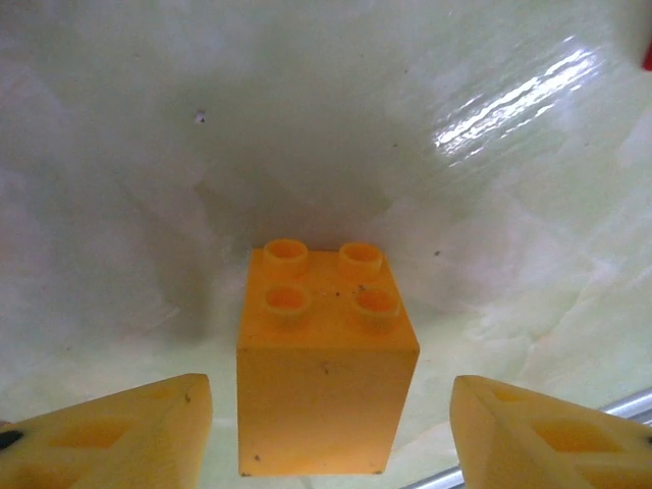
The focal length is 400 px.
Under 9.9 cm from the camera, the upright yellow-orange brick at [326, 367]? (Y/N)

Y

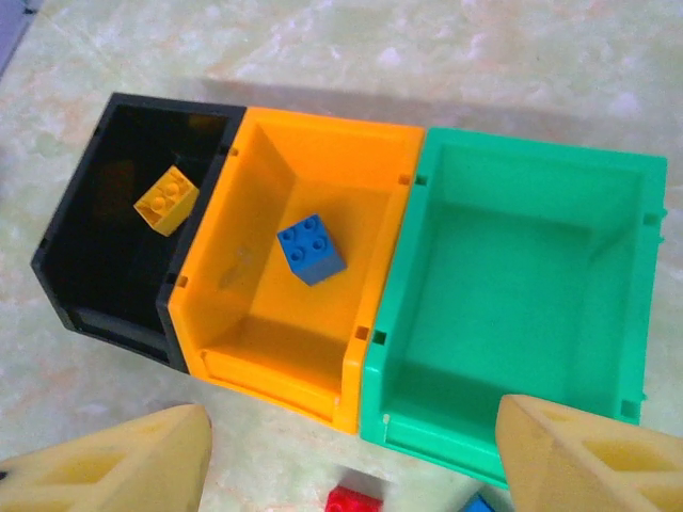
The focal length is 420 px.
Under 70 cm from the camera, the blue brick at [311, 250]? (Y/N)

Y

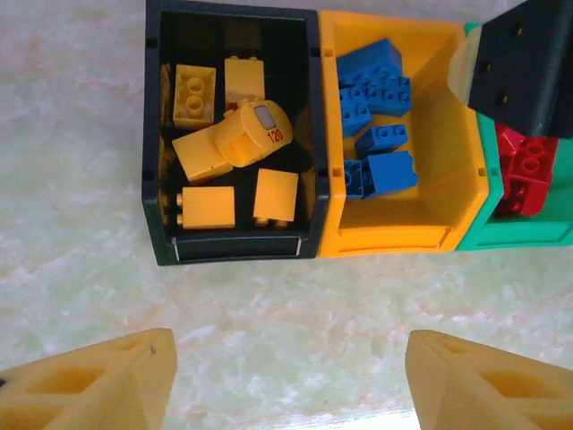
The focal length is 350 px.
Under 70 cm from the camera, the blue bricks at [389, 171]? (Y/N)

Y

